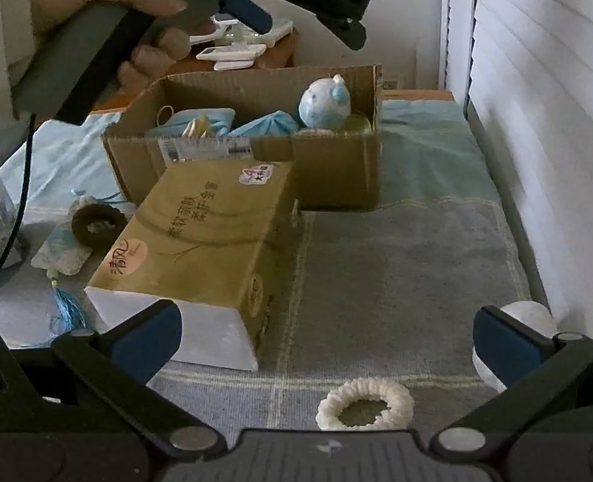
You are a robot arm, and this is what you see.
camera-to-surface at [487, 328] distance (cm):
12.1
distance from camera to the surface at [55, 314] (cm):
30.1
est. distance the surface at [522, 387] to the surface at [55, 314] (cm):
32.0
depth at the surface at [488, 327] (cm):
12.0
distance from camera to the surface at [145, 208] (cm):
28.1
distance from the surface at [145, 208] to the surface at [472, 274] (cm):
21.5
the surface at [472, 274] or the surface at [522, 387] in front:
surface at [522, 387]
